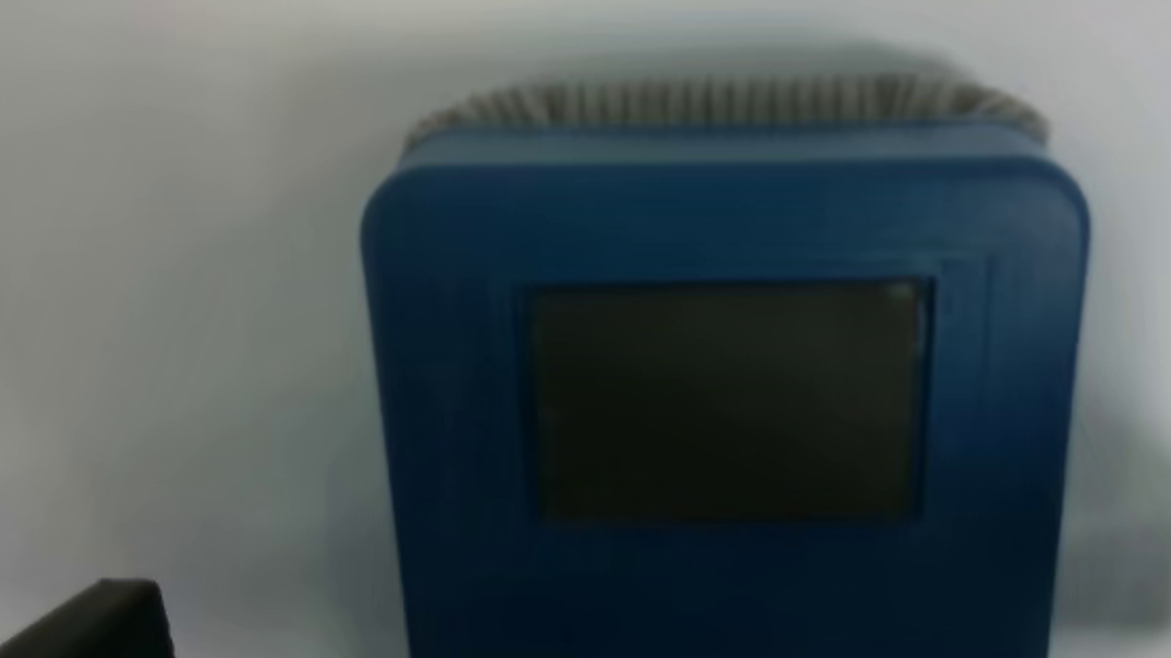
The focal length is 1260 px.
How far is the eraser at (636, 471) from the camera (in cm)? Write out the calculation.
Real size ≈ 5.6 cm
Edges: (389, 471), (1064, 471)
Size in the image = 1064 − 389 = 675 px
Depth = focal length × real size / size in the image = 1260 × 5.6 / 675 = 10.5 cm
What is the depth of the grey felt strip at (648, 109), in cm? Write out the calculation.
Real size ≈ 5.5 cm
Edges: (433, 113), (1026, 103)
Size in the image = √((1026 − 433)² + (113 − 103)²) = 593 px
Depth = focal length × real size / size in the image = 1260 × 5.5 / 593 = 11.7 cm
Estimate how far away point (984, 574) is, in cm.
10.7
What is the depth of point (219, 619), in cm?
14.3
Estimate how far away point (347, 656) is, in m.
0.143
